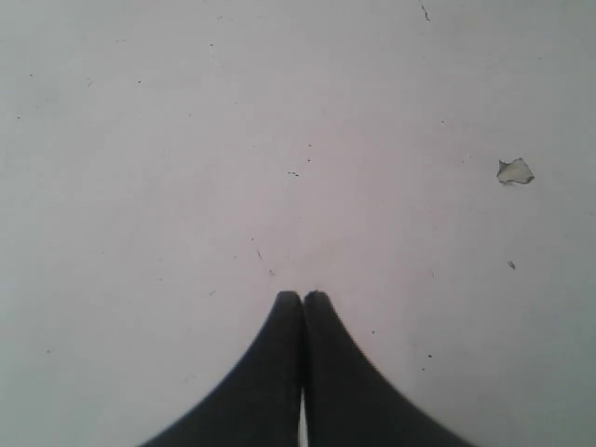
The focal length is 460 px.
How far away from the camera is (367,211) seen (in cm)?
29.0

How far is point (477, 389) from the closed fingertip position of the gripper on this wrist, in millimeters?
133

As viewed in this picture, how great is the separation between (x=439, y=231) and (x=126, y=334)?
0.624ft

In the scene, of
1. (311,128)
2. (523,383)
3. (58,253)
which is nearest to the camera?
(523,383)

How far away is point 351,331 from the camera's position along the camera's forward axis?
0.786 feet

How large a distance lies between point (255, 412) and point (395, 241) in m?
0.215

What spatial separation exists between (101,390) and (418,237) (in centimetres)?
19.3

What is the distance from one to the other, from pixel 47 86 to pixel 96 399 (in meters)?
0.351

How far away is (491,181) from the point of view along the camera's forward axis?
29.0 cm

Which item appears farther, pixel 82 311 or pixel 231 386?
pixel 82 311

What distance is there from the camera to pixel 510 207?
274 millimetres

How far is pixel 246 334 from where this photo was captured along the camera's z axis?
24.9cm

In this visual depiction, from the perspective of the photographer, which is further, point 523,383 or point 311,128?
point 311,128

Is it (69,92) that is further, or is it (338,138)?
(69,92)

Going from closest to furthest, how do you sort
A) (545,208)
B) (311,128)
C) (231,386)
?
1. (231,386)
2. (545,208)
3. (311,128)

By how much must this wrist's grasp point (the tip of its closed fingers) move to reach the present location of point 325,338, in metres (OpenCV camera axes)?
(0.004, -0.005, -0.029)

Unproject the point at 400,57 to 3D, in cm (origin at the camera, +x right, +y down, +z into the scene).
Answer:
(8.9, -12.5, 39.5)

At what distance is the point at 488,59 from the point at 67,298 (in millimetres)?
355

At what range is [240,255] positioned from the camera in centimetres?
28.4

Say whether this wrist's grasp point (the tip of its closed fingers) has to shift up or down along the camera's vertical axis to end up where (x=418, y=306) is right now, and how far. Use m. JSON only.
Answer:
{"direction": "down", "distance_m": 0.023}

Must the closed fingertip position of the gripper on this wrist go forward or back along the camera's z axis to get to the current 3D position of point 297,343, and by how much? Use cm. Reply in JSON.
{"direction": "back", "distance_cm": 3.0}

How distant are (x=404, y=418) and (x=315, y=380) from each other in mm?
17

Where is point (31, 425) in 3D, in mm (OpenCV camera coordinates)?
(-137, 114, 238)

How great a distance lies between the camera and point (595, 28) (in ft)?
1.235

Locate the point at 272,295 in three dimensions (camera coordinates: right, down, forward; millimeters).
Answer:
(-14, 53, 262)

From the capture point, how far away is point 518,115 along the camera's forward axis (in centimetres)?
32.4

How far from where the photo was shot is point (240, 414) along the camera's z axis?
0.217 ft
